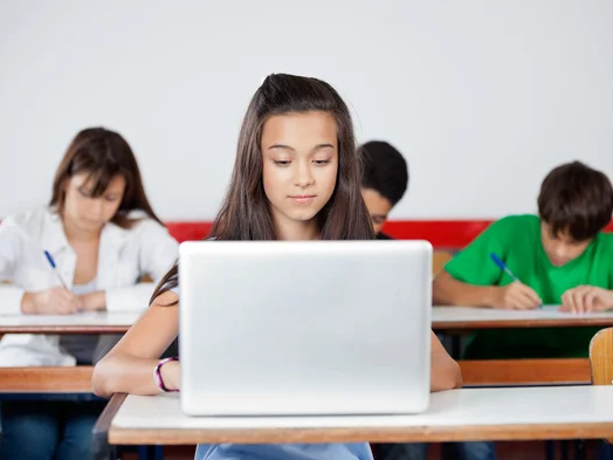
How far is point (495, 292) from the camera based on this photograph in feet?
8.69

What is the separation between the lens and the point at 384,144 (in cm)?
284

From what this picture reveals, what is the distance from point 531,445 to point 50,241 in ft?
5.83

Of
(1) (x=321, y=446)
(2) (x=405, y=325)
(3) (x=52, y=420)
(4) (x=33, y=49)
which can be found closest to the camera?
(2) (x=405, y=325)

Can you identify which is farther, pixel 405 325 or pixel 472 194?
pixel 472 194

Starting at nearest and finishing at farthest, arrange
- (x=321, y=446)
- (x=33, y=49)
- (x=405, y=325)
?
(x=405, y=325) → (x=321, y=446) → (x=33, y=49)

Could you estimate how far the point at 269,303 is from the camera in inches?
44.6

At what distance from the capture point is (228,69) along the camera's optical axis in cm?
370

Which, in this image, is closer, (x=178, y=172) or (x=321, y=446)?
(x=321, y=446)

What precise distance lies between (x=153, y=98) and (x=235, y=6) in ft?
1.52

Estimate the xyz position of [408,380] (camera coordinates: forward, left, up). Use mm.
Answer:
(1171, -122, -179)

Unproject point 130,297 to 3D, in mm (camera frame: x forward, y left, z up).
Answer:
(2600, 464, -179)

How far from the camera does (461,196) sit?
12.2 feet

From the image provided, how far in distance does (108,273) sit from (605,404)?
173cm

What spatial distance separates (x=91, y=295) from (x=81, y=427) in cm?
41

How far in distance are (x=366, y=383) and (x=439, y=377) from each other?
10.8 inches

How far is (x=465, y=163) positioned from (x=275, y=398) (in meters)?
2.68

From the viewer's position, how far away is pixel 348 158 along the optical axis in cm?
162

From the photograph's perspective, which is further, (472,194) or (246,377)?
(472,194)

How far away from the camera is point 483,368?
242 centimetres

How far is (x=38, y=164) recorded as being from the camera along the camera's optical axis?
12.0 feet

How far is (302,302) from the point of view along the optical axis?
44.6 inches

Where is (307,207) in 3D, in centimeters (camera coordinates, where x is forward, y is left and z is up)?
(155, 0, 3)
